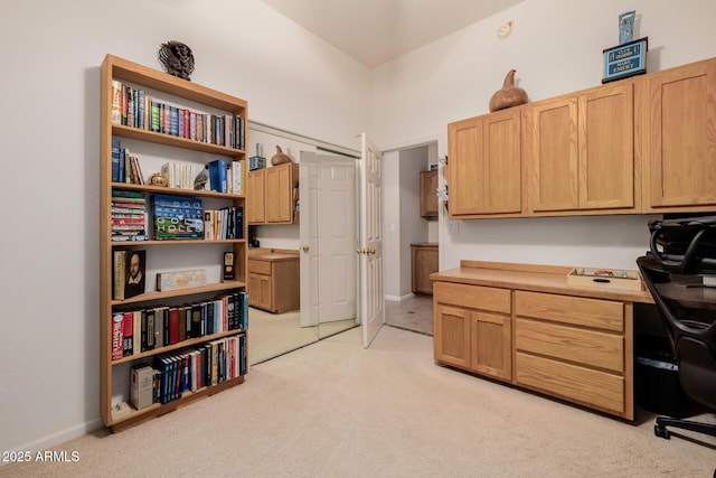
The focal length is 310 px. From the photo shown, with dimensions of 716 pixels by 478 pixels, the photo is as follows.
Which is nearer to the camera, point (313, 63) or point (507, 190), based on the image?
point (507, 190)

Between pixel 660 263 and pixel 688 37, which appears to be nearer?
pixel 660 263

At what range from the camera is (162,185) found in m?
2.02

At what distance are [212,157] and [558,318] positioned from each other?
8.99 feet

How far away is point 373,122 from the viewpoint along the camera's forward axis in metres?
4.05

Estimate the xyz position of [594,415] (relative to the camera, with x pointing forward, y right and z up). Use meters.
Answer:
(1.93, 1.46, -1.09)

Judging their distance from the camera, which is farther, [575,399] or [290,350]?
[290,350]

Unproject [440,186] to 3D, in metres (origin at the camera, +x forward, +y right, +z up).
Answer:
(3.34, 0.88, 0.56)

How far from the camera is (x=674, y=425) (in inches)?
66.4

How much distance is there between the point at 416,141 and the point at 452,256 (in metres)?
1.38

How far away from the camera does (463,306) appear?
8.11 ft

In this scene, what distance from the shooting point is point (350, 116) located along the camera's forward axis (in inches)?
147

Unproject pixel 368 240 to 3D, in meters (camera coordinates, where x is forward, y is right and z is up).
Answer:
(3.17, 0.11, -0.01)

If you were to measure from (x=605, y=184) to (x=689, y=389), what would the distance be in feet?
4.67

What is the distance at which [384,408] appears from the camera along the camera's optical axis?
2.03 metres

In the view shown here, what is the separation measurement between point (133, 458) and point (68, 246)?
1211 mm

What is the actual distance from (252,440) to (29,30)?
2.52 metres

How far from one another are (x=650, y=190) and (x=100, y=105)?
3.48 meters

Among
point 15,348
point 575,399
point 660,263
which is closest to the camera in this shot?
point 660,263

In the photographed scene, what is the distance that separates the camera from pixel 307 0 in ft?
9.06

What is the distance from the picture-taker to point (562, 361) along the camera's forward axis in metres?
2.04

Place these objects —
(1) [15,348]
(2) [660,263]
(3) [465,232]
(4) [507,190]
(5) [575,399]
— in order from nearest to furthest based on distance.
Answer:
(2) [660,263] < (1) [15,348] < (5) [575,399] < (4) [507,190] < (3) [465,232]

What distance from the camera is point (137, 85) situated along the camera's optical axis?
204cm
